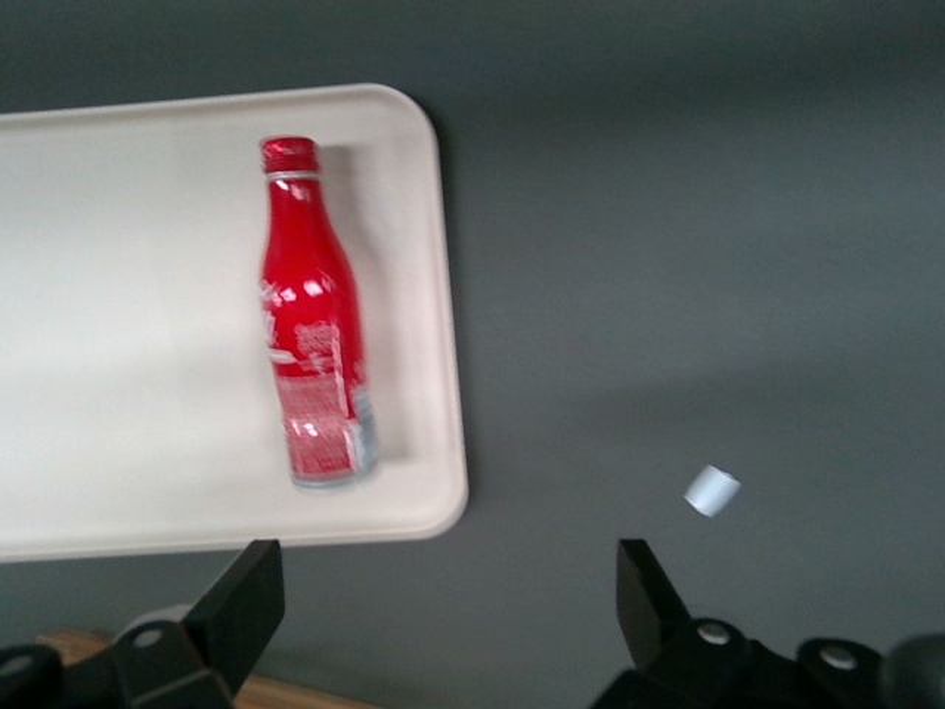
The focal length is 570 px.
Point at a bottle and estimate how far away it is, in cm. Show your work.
Position in the image: (313, 338)
Opposite edges: (284, 138), (337, 483)
Apparent size = sqrt((337 - 284)**2 + (483 - 138)**2) = 349 px
Real size ~ 18.3 cm
Depth = focal length * real size / apparent size = 570 * 18.3 / 349 = 29.9 cm
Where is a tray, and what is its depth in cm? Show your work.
Position in the image: (135, 297)
Opposite edges: (210, 99), (235, 546)
Apparent size = sqrt((235 - 210)**2 + (546 - 99)**2) = 448 px
Real size ~ 27.4 cm
Depth = focal length * real size / apparent size = 570 * 27.4 / 448 = 34.9 cm
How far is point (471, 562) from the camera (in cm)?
37.7
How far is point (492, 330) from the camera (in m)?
0.341
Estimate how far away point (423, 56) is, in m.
0.307
